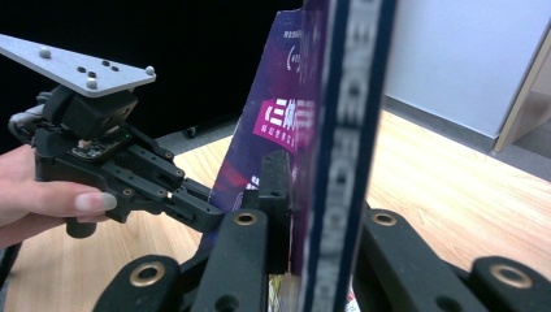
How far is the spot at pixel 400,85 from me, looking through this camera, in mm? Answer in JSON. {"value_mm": 1637}
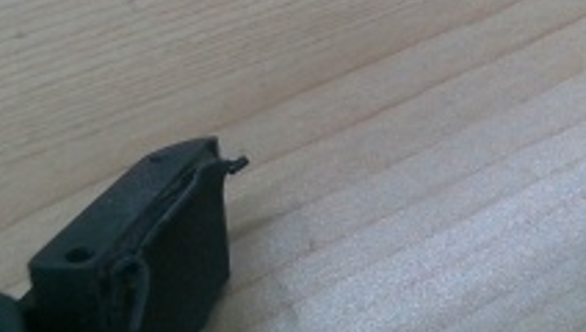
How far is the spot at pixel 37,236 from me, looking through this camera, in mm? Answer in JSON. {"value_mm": 114}
